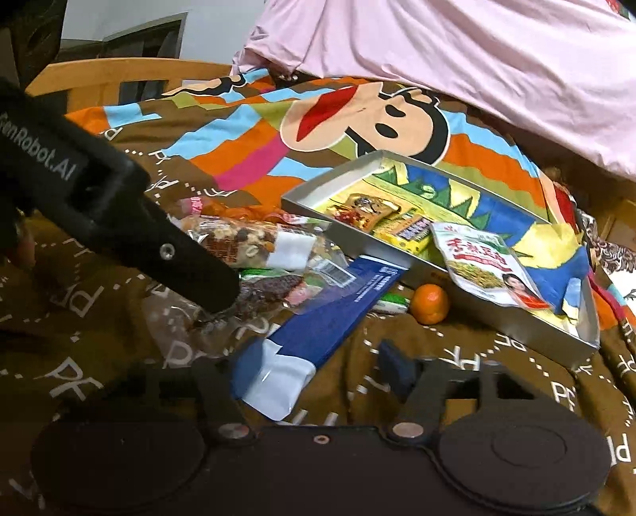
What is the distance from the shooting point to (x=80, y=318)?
13.2 cm

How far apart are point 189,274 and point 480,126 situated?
2.144ft

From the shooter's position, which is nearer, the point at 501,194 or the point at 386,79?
the point at 501,194

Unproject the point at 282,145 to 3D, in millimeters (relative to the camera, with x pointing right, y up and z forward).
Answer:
(-63, 205, 438)

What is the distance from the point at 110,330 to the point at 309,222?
17.5 cm

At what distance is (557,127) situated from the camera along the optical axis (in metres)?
0.442

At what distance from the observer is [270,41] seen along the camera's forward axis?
2.093ft

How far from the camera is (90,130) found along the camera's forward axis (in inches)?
12.64

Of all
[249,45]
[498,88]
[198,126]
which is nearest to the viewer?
[198,126]

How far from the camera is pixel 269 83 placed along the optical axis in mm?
718

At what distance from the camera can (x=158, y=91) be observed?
0.526 metres

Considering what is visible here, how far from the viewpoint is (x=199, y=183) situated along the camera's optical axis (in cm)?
29.3

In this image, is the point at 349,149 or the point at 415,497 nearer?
the point at 415,497

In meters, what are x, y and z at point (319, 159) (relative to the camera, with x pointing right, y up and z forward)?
(-0.004, 0.175, 0.432)

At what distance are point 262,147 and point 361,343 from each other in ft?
1.141

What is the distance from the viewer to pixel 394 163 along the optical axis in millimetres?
460

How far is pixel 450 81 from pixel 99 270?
2.468ft

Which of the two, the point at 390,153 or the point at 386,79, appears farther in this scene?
the point at 386,79

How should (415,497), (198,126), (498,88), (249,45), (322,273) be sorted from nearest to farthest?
1. (415,497)
2. (322,273)
3. (198,126)
4. (498,88)
5. (249,45)

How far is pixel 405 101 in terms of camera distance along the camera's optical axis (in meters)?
0.543

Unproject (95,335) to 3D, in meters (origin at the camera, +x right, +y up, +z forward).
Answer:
(-0.128, -0.035, 0.130)

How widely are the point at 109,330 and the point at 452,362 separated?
0.719 feet

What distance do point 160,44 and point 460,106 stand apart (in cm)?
160.9
